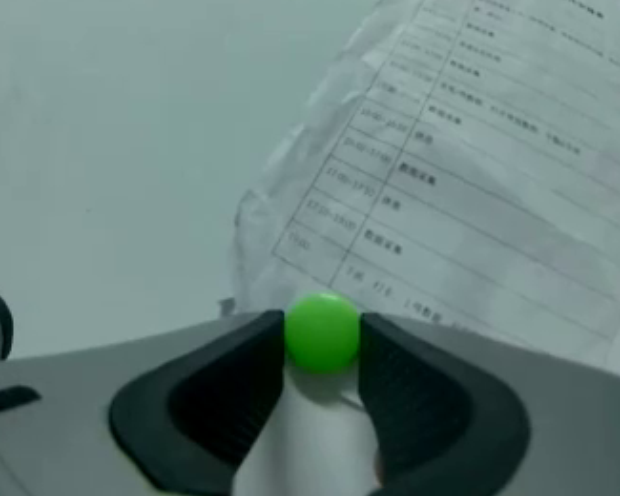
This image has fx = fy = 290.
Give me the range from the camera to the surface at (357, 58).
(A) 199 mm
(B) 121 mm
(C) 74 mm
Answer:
(B) 121 mm
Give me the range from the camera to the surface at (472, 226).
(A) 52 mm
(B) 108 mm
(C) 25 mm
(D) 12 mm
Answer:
(B) 108 mm
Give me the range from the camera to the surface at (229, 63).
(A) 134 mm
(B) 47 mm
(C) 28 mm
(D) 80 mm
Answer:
(A) 134 mm
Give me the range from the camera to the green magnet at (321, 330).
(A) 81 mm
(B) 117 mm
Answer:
(B) 117 mm
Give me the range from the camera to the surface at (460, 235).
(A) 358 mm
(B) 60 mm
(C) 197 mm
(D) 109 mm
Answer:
(D) 109 mm
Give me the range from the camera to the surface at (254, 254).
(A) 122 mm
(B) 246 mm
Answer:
(A) 122 mm
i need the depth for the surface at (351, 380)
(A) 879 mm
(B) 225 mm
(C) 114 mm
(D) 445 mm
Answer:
(C) 114 mm
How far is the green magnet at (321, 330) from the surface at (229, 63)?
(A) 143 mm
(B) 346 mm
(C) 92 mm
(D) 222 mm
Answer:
(A) 143 mm
